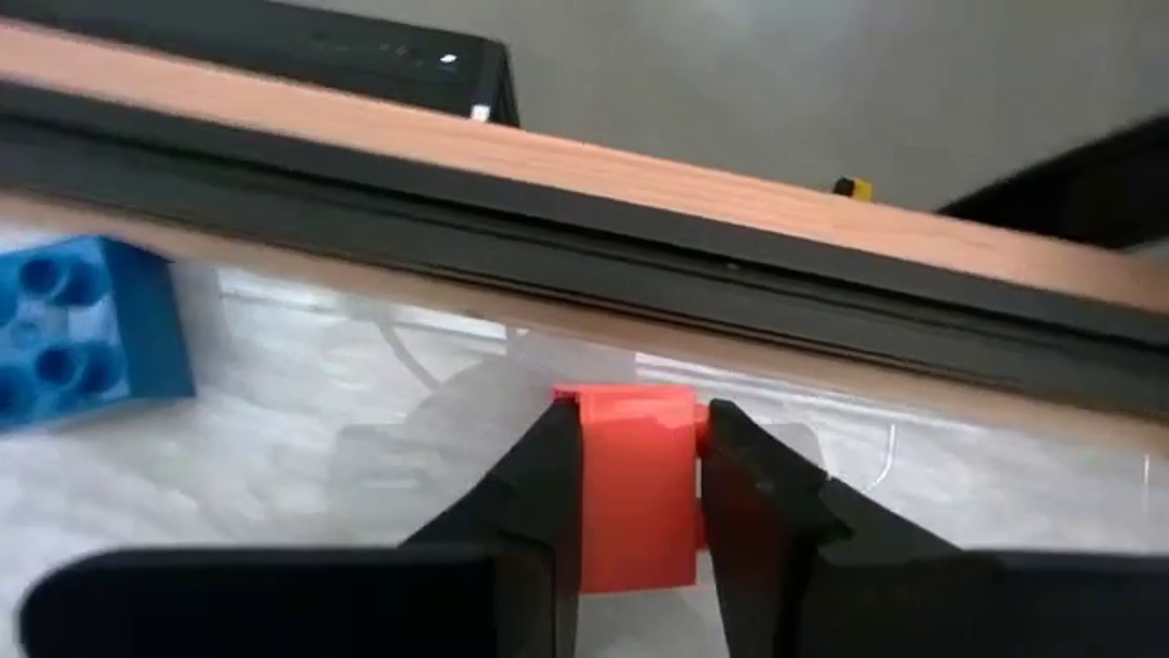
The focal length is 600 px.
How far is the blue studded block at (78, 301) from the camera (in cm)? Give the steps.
Actual span ~ 3.2 cm
Endpoints: (68, 239), (98, 410)
Apparent span = sqrt((98 - 68)**2 + (410 - 239)**2) = 174 px
Distance from the camera = focal length * actual span / apparent span = 600 * 3.2 / 174 = 11.0 cm
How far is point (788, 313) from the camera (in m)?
0.120
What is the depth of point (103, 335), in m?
0.107
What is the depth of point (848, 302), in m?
0.121
